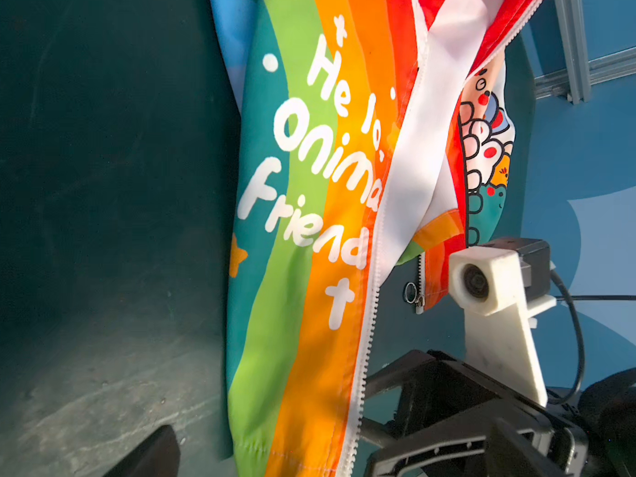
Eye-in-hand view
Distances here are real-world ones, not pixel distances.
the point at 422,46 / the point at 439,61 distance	2.8 centimetres
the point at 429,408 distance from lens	19.3 centimetres
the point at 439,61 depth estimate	27.5 centimetres
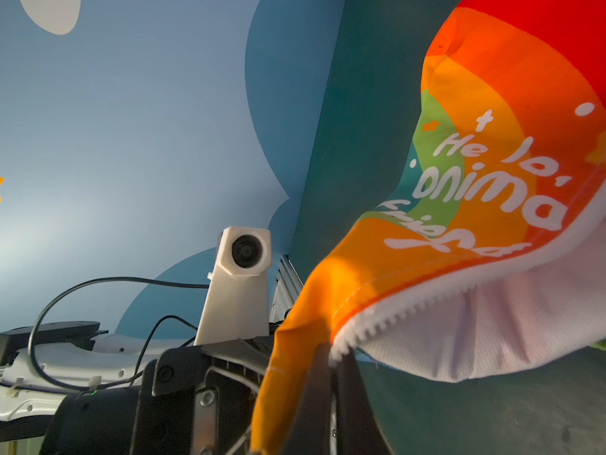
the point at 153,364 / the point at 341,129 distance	47.7 centimetres
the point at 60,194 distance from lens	59.3 centimetres
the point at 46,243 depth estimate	61.1 centimetres
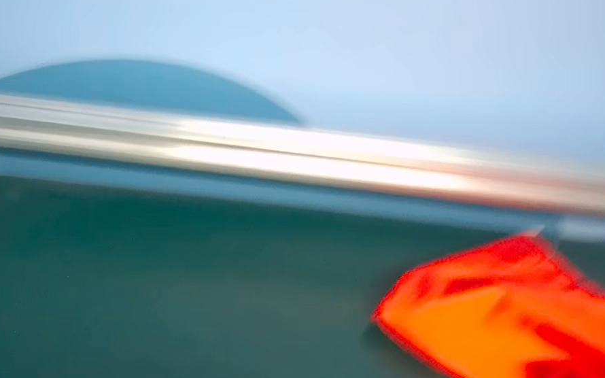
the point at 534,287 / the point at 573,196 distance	10.7 centimetres
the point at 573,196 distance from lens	43.6 centimetres
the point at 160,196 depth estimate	43.0 centimetres
